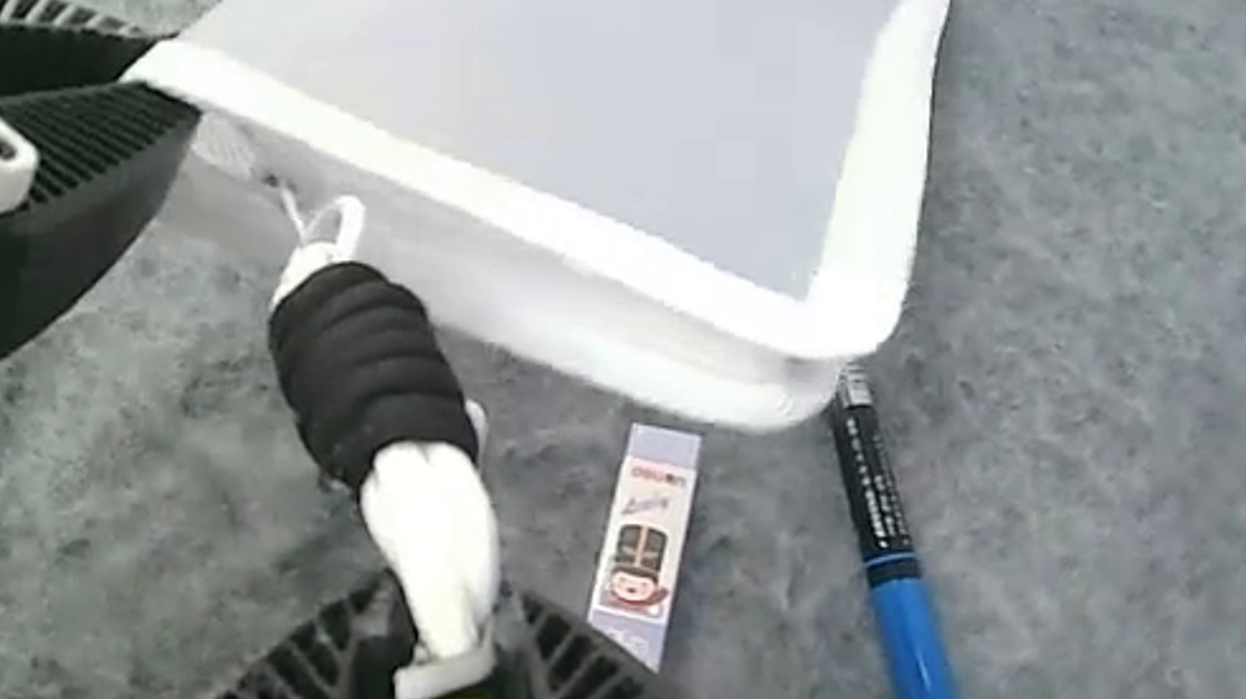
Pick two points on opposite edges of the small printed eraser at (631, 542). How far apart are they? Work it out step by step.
Real size: about 1.7 cm
Edges: (603, 536), (682, 553)
Size in pixels = sqrt((682 - 603)^2 + (553 - 536)^2) = 81 px
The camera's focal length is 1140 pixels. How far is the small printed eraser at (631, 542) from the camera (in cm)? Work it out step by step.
Distance = focal length * real size / size in pixels = 1140 * 1.7 / 81 = 23.9 cm
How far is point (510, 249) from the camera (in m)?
0.180
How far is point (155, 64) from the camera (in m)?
0.180
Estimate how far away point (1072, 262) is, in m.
0.293
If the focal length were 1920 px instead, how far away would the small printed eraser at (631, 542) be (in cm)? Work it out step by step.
Distance = focal length * real size / size in pixels = 1920 * 1.7 / 81 = 40.3 cm
